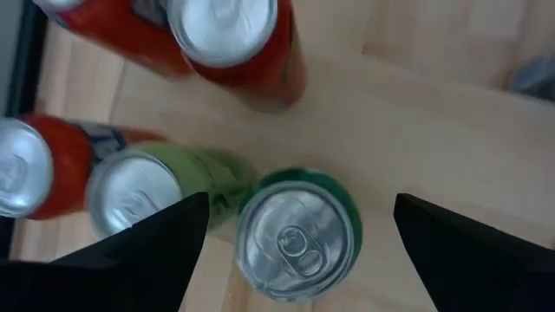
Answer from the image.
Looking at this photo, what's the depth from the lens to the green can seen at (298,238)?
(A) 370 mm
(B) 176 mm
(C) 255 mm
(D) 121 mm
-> D
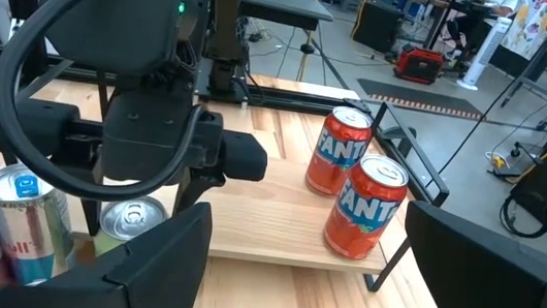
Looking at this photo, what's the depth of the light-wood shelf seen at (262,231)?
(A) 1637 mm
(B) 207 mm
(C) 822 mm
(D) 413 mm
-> D
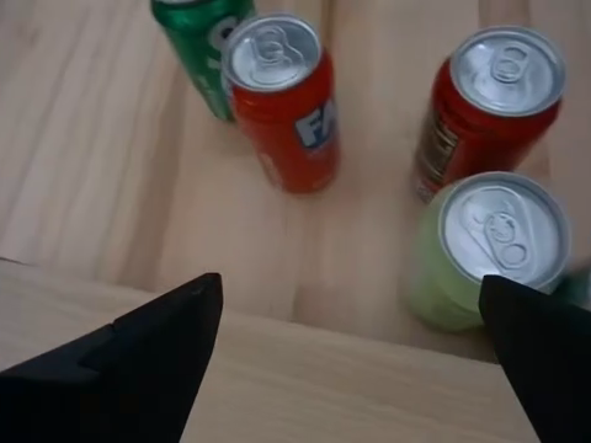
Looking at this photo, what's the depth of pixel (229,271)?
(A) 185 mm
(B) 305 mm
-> B
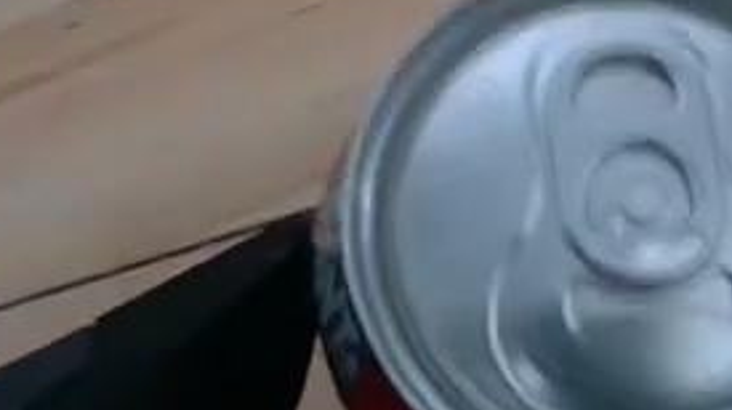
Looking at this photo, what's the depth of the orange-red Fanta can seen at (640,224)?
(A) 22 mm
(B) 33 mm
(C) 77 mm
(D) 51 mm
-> C
